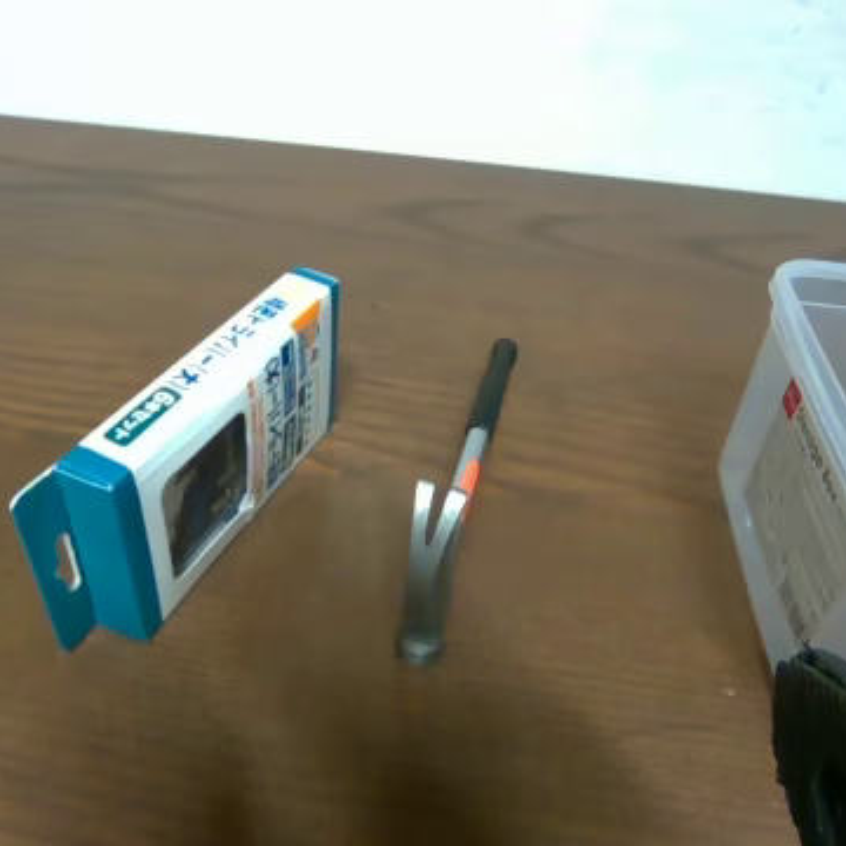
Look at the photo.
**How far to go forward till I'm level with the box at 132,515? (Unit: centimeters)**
12.0 cm

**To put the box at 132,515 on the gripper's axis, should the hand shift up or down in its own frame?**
Down

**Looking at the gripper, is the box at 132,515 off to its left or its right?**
Left

